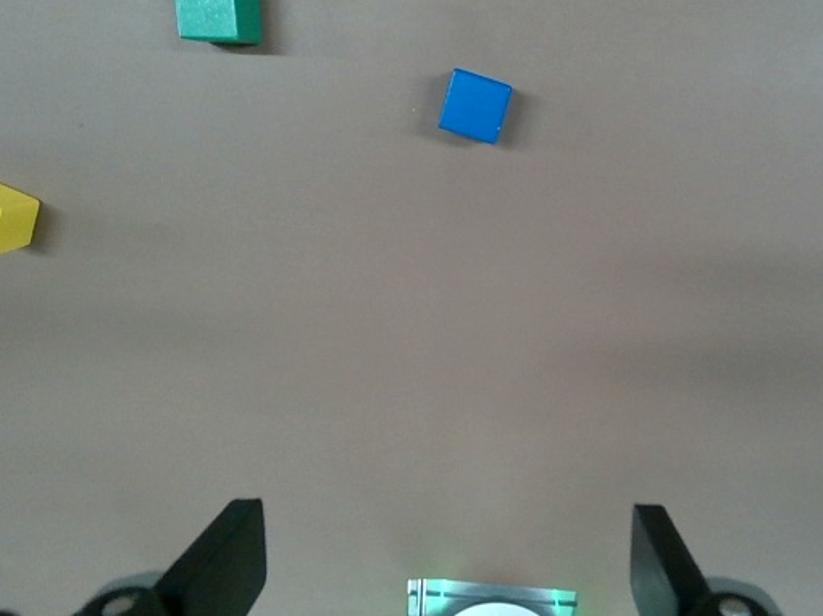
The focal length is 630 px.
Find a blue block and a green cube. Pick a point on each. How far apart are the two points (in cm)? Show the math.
Blue block: pixel (476, 99), depth ≈ 50.6 cm
Green cube: pixel (218, 2), depth ≈ 48.8 cm
Gap across the image ≈ 21.5 cm
Depth gap = 50.6 − 48.8 = 1.8 cm
Straight-line distance = √(gap across the image² + depth gap²) = √(21.5² + 1.8²) = 21.6 cm
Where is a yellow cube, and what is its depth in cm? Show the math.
Pixel: (5, 212)
Edges: (8, 187), (8, 250)
Size in the image = 250 − 187 = 63 px
Actual size ≈ 5.9 cm
Distance from the camera = focal length × actual size / size in the image = 630 × 5.9 / 63 = 59.0 cm
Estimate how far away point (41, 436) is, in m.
0.67
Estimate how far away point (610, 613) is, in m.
0.72
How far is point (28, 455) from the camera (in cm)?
67.8
